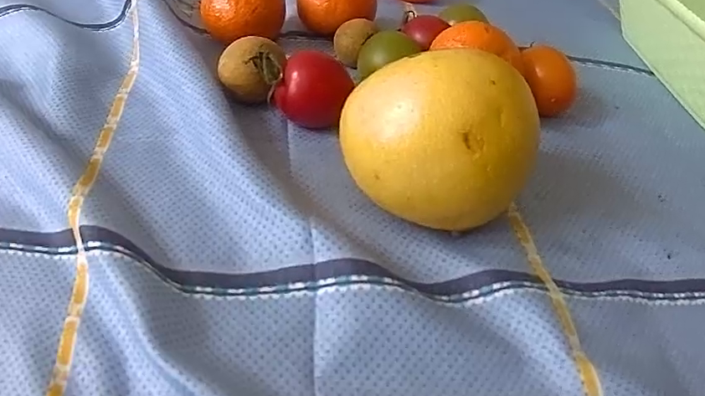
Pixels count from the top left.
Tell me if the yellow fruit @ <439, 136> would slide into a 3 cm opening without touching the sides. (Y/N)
N.
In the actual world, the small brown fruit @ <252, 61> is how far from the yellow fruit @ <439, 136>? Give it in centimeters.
9.6
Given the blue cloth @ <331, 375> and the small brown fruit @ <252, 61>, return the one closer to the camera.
blue cloth
